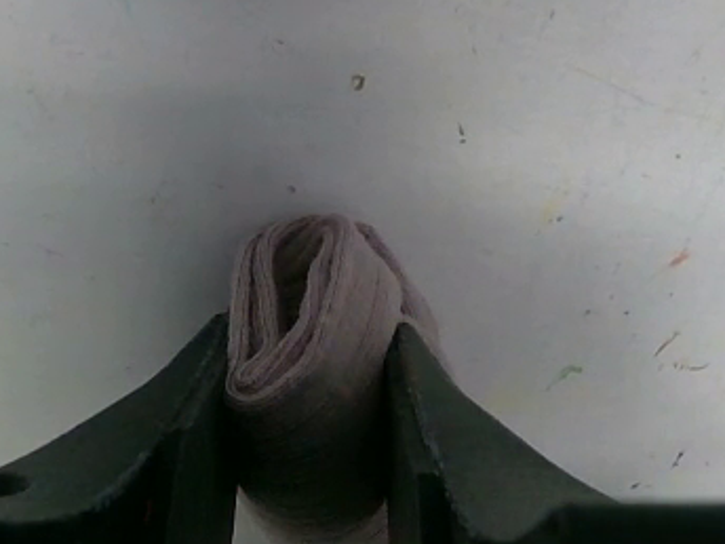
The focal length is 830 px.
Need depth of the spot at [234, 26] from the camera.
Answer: Approx. 13.2 centimeters
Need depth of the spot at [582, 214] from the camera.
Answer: Approx. 18.5 centimeters
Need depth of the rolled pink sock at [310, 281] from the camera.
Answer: Approx. 13.4 centimeters
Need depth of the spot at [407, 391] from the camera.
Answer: Approx. 10.9 centimeters
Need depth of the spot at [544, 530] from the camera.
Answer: Approx. 3.8 centimeters
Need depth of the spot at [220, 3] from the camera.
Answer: Approx. 13.0 centimeters
